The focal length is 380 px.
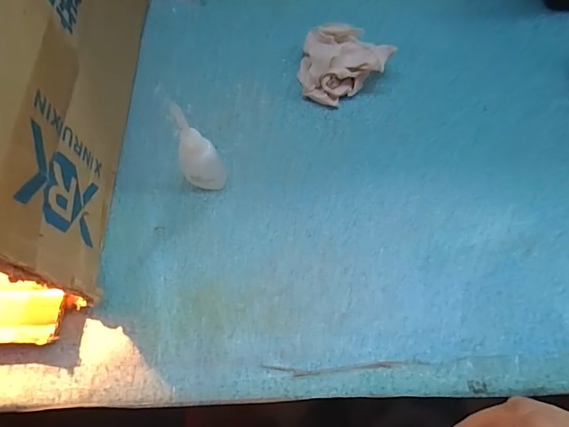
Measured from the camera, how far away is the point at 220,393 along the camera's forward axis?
264 millimetres

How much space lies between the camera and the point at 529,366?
0.859 feet

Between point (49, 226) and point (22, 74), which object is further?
point (49, 226)

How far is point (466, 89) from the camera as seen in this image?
358 mm

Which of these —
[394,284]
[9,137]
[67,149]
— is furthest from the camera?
[394,284]

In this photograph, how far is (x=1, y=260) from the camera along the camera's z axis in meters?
0.18

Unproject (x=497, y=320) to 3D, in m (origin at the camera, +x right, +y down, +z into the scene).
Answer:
(0.158, 0.079, 0.276)

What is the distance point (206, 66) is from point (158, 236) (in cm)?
17.9

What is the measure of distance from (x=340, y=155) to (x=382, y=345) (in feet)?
0.53

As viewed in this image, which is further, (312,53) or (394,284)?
(312,53)

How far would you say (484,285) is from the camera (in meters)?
0.28

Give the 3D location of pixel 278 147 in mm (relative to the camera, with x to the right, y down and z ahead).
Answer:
(-5, -59, 341)

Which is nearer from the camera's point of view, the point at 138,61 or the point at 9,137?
the point at 9,137

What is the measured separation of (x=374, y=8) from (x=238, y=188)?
0.25 meters

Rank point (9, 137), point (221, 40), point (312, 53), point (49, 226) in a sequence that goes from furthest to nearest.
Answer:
point (221, 40)
point (312, 53)
point (49, 226)
point (9, 137)

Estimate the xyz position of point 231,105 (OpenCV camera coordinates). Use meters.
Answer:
(-0.050, -0.102, 0.360)

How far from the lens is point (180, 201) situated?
32.3 centimetres

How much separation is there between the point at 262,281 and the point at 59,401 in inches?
6.28

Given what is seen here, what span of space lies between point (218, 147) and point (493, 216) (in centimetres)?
24.1

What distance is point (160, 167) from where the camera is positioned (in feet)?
1.11

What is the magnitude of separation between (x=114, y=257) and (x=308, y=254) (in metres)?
0.15

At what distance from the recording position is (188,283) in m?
0.30

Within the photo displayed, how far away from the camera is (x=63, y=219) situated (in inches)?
9.79
